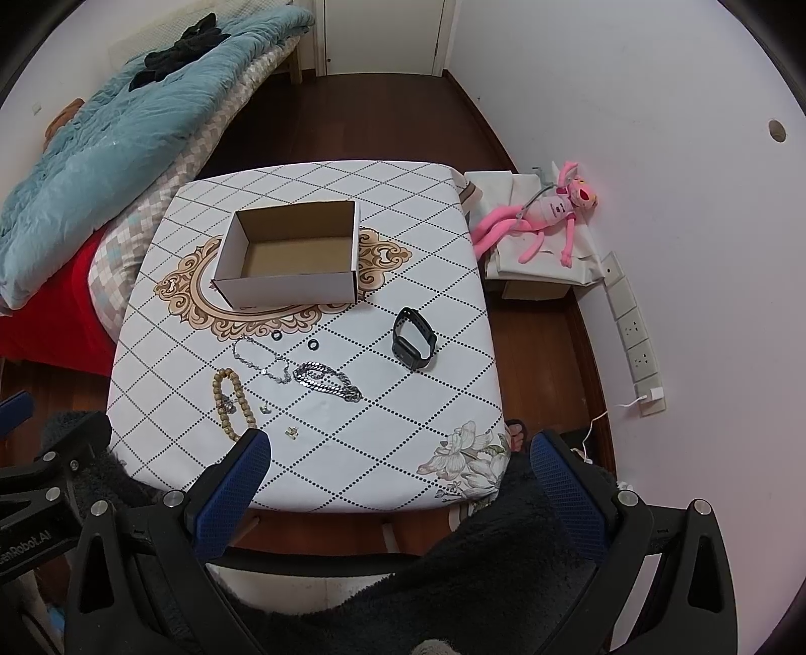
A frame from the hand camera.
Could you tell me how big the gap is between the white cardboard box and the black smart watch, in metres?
0.05

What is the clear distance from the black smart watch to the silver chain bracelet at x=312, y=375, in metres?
0.06

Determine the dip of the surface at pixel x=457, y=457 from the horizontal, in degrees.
0

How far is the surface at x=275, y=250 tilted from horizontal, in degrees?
2

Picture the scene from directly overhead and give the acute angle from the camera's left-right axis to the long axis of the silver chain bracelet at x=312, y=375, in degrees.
17

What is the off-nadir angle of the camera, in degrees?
25

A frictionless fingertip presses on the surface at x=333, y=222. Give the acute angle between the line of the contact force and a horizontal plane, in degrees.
3

